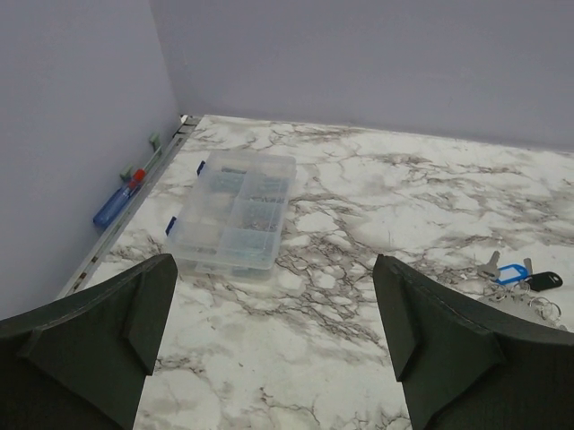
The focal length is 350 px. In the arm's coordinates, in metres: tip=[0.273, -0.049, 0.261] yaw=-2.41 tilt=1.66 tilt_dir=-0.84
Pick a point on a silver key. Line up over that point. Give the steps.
Silver key: at (487, 270)
Going straight down, the gripper lands at: (280, 427)
Gap right in the image ≈ 0.258 m
Gap up in the image ≈ 0.172 m
Image right, in the arm's axes = (cos(yaw), sin(yaw)) = (cos(-2.41), sin(-2.41)) = (-0.744, -0.668)
Image up, in the arm's axes = (-sin(yaw), cos(yaw)) = (0.668, -0.744)
Move = gap right · image right + gap up · image up = 0.258 · (-0.744, -0.668) + 0.172 · (0.668, -0.744) = (-0.077, -0.300) m
Target = tip + move = (0.273, -0.049) + (-0.077, -0.300) = (0.196, -0.349) m
Length of the move = √((-0.077)² + (-0.300)²) = 0.310 m
Lined up already (within 0.02 m)? 0.310 ≥ 0.02, so no
